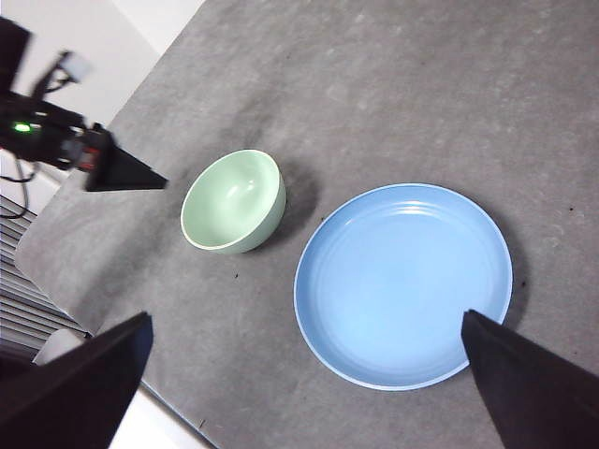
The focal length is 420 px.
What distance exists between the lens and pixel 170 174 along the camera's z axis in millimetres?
648

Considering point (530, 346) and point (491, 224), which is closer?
point (530, 346)

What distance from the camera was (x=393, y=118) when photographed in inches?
19.97

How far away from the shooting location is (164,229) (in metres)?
0.592

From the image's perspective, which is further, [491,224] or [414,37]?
[414,37]

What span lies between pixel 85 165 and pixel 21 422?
41.1 cm

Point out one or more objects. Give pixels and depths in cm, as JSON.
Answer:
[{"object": "dark grey table", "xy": [394, 102], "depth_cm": 51.9}, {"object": "blue plate", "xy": [404, 283], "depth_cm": 40.0}, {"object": "green bowl", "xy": [232, 202], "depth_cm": 55.8}]

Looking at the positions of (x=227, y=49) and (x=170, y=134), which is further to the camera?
(x=227, y=49)

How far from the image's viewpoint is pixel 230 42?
0.762 m

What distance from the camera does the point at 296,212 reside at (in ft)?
1.644

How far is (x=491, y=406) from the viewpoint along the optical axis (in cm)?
10.7

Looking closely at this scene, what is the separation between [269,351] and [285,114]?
332mm

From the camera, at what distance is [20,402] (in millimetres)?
76

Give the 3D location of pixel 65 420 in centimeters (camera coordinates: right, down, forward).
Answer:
(-4.9, 4.0, 8.6)

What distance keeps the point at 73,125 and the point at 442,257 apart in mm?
389

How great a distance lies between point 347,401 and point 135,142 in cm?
57.7

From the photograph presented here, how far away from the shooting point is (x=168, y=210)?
610 millimetres

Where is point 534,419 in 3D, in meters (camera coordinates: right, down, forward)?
(0.048, 0.041, 0.089)
